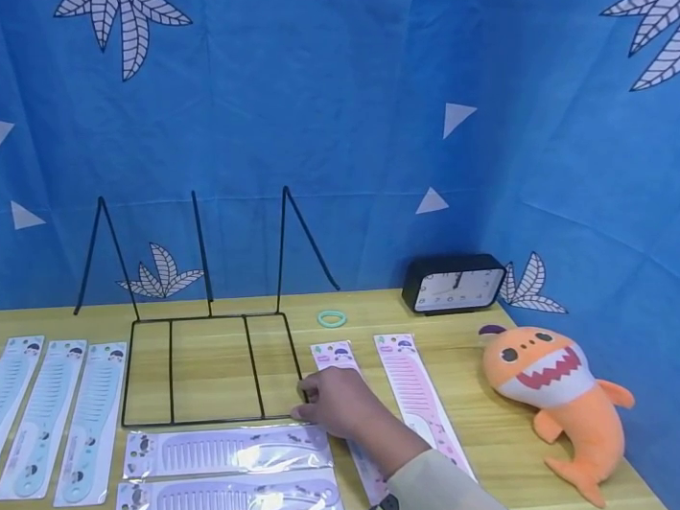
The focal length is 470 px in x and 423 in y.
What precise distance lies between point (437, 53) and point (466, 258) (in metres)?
0.374

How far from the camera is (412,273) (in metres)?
0.830

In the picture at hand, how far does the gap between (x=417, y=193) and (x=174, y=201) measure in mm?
376

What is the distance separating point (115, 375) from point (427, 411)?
444 millimetres

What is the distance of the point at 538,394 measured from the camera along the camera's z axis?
675 millimetres

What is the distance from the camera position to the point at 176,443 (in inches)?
22.48

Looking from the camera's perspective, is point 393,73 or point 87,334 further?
point 87,334

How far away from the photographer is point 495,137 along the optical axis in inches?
28.80

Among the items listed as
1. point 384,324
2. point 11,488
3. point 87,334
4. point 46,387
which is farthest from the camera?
point 384,324

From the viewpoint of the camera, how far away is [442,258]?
0.843 meters

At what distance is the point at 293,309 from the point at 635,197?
0.490 meters

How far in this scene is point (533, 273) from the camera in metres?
0.833

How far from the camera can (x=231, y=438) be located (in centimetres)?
59.2

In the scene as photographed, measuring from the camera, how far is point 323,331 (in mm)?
777

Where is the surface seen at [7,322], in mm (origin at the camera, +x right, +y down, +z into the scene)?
(-554, 129, 684)

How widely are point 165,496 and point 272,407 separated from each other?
18.6 centimetres

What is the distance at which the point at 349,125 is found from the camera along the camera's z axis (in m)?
0.663

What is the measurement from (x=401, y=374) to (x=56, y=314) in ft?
1.872

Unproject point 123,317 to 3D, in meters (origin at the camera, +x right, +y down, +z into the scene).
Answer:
(-0.359, 0.119, 0.727)

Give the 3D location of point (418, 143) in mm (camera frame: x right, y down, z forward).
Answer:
(107, -177, 710)

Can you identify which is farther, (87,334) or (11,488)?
(87,334)

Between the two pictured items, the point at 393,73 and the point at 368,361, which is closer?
the point at 393,73

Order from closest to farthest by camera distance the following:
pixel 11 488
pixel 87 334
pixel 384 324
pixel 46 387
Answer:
pixel 11 488 < pixel 46 387 < pixel 87 334 < pixel 384 324
